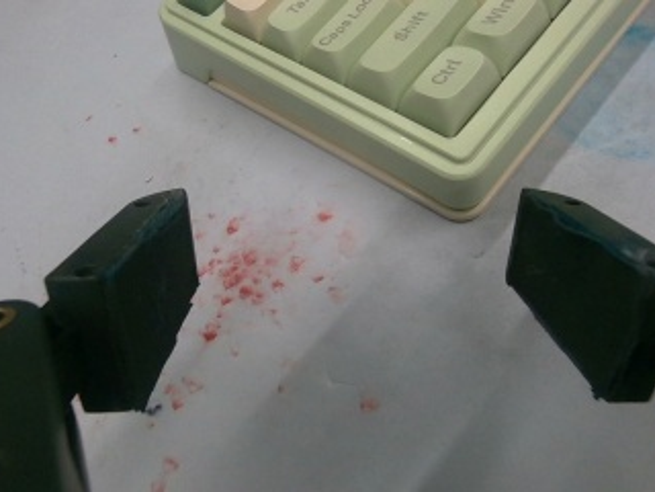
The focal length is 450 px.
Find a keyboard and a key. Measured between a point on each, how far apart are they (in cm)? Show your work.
Keyboard: pixel (426, 87), depth ≈ 11.3 cm
Key: pixel (457, 80), depth ≈ 11.1 cm
Difference in the image plane ≈ 0.7 cm
Depth difference = 11.3 − 11.1 = 0.2 cm
Straight-line distance = √(difference in the image plane² + depth difference²) = √(0.7² + 0.2²) = 0.7 cm
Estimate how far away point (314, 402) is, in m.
0.116
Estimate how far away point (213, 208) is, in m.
0.155
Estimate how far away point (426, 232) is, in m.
0.128
